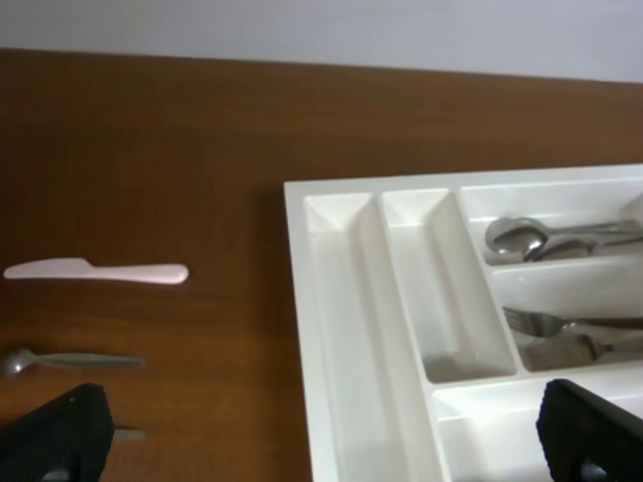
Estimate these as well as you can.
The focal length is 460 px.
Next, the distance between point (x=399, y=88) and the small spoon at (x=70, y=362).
Measured point to point, point (x=399, y=88) and the small spoon at (x=70, y=362) are 51.3 cm apart.

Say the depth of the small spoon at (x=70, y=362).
From where the picture was taken, the small spoon at (x=70, y=362) is about 39.2 cm away.

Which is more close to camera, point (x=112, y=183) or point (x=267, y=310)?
Between point (x=112, y=183) and point (x=267, y=310), the one closer to the camera is point (x=267, y=310).

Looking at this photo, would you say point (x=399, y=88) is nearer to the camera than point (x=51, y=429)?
no

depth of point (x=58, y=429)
Along the camera's viewing axis, point (x=58, y=429) is 7.8 cm out.

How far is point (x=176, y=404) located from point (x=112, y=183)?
The actual distance between point (x=176, y=404) and point (x=112, y=183) is close to 26.4 cm.

